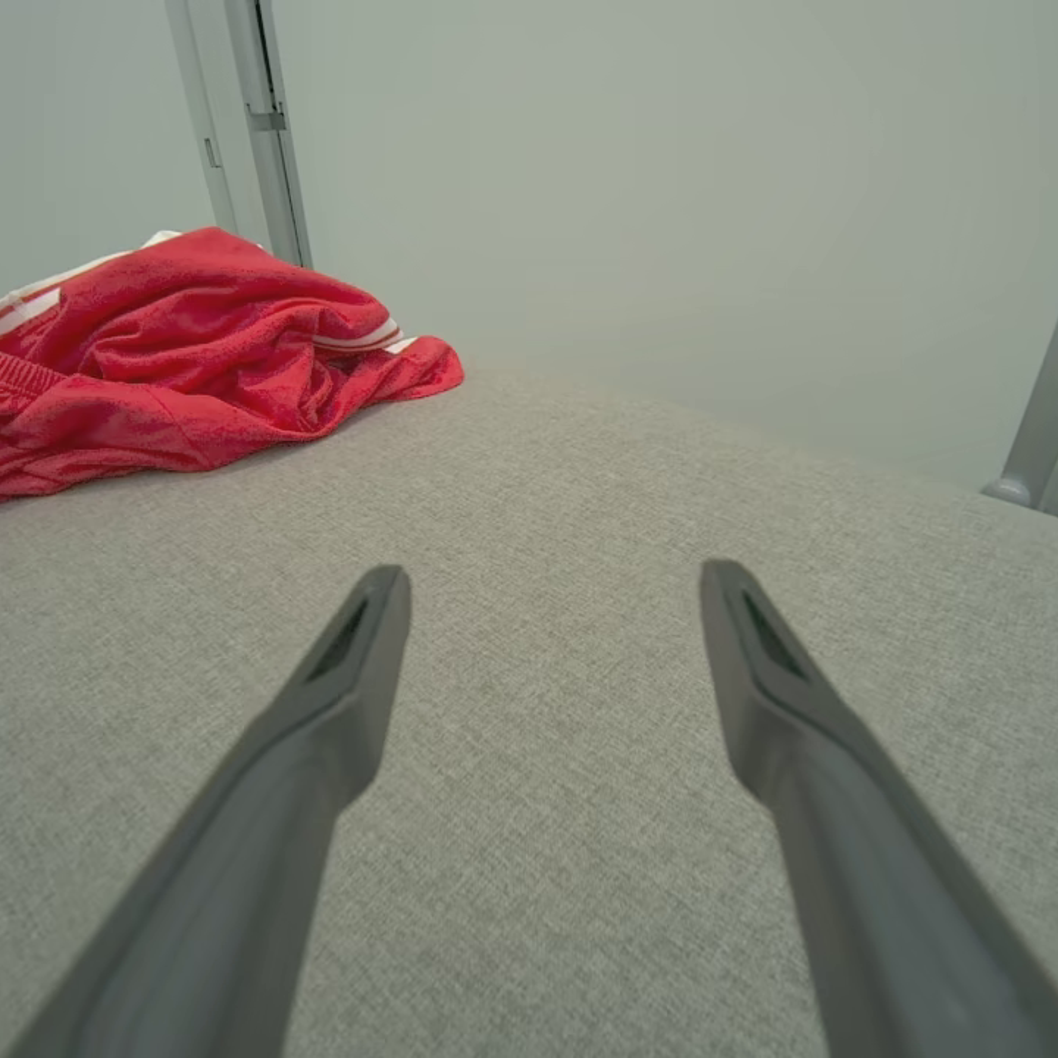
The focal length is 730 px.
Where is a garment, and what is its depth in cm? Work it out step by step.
Pixel: (190, 354)
Endpoints: (101, 261), (161, 468)
Size in pixels = sqrt((161 - 101)^2 + (468 - 261)^2) = 216 px
Actual size: about 10.8 cm
Depth = focal length * actual size / size in pixels = 730 * 10.8 / 216 = 36.5 cm
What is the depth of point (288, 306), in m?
0.397
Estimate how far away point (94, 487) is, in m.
0.370
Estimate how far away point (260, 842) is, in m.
0.067
